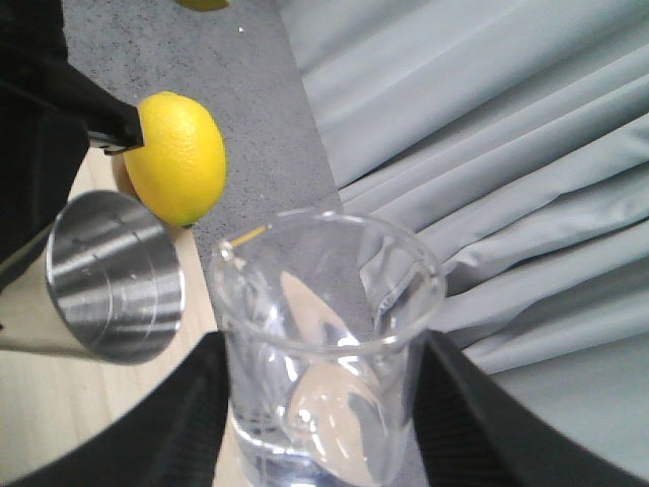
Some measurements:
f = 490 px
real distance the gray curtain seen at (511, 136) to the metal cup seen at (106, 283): 53 centimeters
